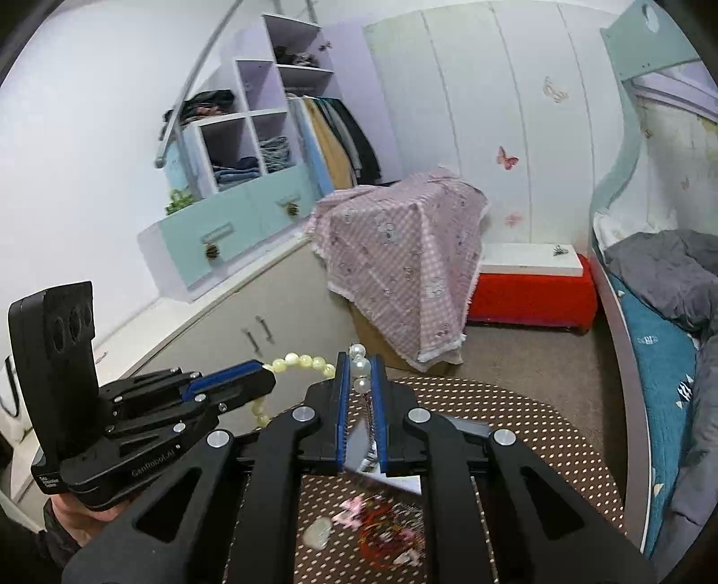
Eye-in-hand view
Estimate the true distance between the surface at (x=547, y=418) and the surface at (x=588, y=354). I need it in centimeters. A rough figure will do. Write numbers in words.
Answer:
one hundred nineteen centimetres
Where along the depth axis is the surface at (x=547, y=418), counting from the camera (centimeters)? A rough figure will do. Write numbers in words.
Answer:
twenty-seven centimetres
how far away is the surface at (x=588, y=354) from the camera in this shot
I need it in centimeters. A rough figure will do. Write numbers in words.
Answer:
one hundred one centimetres
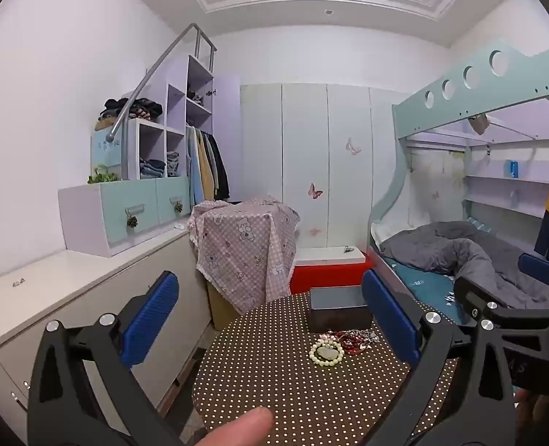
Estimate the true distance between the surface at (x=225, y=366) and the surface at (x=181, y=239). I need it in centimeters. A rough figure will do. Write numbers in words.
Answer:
eighty-six centimetres
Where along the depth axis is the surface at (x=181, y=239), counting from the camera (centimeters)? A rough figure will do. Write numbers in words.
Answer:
one hundred ten centimetres
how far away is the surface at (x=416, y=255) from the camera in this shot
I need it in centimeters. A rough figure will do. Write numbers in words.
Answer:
one hundred twenty-nine centimetres
